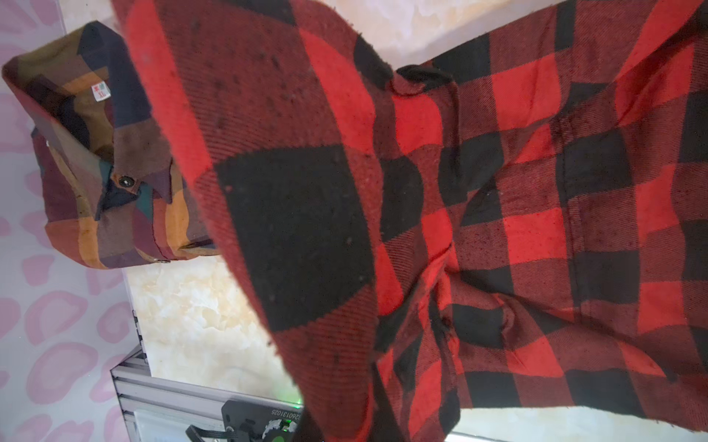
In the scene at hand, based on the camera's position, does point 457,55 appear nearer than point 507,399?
Yes

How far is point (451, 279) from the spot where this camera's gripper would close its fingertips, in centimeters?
13.3

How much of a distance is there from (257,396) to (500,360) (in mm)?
288

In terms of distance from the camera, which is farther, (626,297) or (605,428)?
(605,428)

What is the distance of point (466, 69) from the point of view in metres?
0.172

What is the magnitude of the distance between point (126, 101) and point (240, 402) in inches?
13.59

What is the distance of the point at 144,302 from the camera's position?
0.346 metres

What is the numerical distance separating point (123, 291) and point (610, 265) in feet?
2.014

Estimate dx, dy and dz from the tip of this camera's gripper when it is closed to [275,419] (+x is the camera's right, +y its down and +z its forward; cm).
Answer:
(-8.7, 18.0, 21.3)

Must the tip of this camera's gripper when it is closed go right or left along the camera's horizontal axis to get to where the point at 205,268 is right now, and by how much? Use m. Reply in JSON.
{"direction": "left", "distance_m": 0.172}

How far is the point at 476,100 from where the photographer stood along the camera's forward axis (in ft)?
0.568

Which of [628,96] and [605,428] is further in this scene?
[605,428]

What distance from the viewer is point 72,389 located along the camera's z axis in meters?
0.349

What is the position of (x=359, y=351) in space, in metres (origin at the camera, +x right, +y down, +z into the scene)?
(0.003, 0.029, 0.059)

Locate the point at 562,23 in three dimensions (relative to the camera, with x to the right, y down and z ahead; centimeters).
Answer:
(13.2, -11.3, 15.0)

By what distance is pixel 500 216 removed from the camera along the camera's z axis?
0.626 feet

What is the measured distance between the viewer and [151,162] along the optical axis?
0.252m

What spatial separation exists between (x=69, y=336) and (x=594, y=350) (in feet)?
1.972

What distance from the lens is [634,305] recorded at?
0.558 feet

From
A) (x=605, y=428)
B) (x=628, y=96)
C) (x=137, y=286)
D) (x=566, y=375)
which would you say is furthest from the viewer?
(x=137, y=286)

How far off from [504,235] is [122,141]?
349mm

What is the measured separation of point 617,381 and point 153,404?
0.555 meters

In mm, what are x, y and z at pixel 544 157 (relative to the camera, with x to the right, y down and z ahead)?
(143, -43, 178)

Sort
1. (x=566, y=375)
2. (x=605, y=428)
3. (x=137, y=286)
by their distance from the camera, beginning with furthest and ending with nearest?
1. (x=137, y=286)
2. (x=605, y=428)
3. (x=566, y=375)

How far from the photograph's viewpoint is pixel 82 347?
362mm

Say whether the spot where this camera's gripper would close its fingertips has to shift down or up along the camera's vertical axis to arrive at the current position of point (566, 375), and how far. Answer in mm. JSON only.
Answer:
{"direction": "down", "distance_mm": 59}

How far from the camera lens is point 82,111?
10.37 inches
